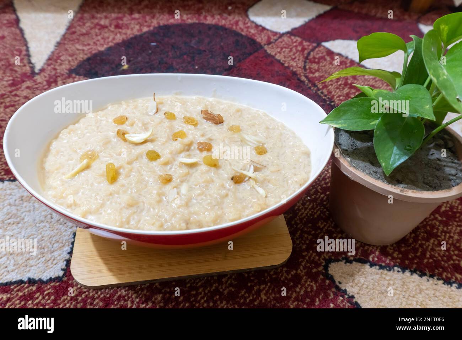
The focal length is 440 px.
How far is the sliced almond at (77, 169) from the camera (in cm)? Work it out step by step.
Edge pixels: (67, 178), (88, 159)
Real size ≈ 2.3 cm
Size in the image = √((88 - 67)² + (178 - 159)²) = 28 px
Distance from the camera = focal length · real size / size in the image = 440 · 2.3 / 28 = 36.1 cm
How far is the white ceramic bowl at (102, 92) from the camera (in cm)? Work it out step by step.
Edge pixels: (4, 150), (332, 150)
Real size ≈ 30.1 cm
Size in the image = 332 - 4 = 328 px
Distance from the camera = focal length · real size / size in the image = 440 · 30.1 / 328 = 40.4 cm
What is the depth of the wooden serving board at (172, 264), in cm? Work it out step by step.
Edge pixels: (70, 261), (291, 246)
Real size ≈ 18.3 cm
Size in the image = √((291 - 70)² + (261 - 246)²) = 222 px
Distance from the camera = focal length · real size / size in the image = 440 · 18.3 / 222 = 36.3 cm
